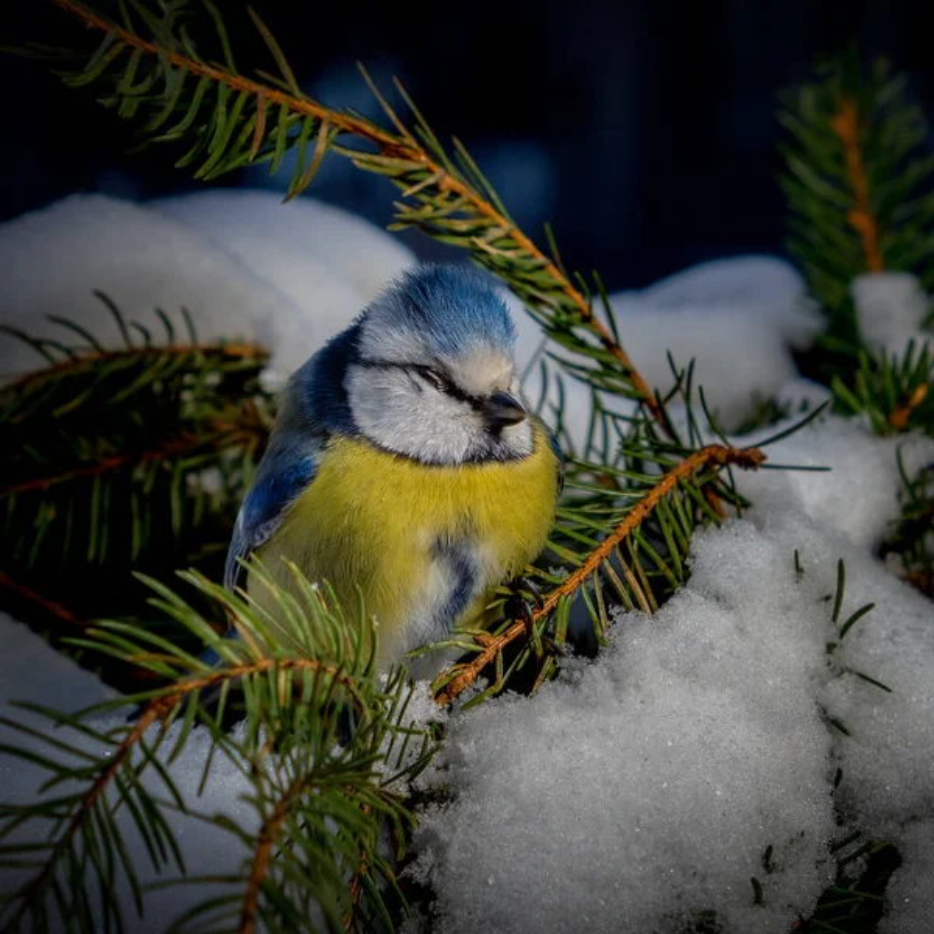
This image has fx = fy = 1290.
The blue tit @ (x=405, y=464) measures 6 centimetres across.
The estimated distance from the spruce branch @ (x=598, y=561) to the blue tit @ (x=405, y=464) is 5 centimetres.
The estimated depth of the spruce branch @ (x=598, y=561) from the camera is 23 centimetres.
